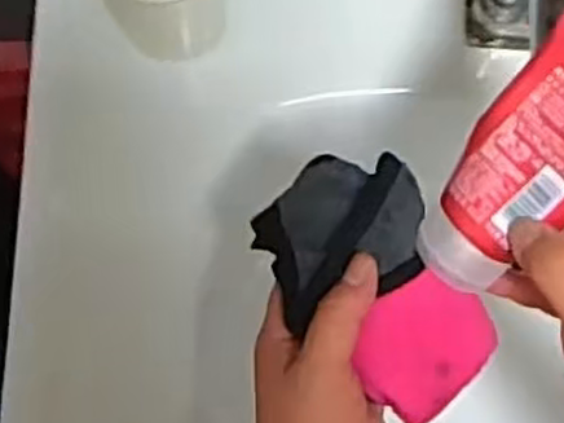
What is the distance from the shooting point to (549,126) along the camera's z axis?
452 mm

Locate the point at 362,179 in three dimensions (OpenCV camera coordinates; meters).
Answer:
(0.042, -0.016, 0.503)

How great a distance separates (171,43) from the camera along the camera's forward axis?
2.334 feet

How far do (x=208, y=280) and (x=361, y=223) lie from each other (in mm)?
235

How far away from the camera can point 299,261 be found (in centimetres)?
47.8

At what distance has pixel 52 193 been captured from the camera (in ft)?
2.240

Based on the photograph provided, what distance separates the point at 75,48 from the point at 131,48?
0.040 metres

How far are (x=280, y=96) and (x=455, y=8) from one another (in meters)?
0.147

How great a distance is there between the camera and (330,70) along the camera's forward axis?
74.2cm

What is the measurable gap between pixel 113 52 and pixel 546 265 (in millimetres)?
385

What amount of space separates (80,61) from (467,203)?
0.338 metres

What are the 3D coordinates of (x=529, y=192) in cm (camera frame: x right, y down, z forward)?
(11.6, -0.9, 45.2)

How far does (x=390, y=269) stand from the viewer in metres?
0.470

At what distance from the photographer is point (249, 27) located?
0.726m

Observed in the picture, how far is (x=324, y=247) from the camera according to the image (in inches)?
18.82

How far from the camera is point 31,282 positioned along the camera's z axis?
2.197ft

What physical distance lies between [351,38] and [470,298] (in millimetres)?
305

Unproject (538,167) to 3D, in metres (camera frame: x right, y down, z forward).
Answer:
(0.121, -0.020, 0.454)
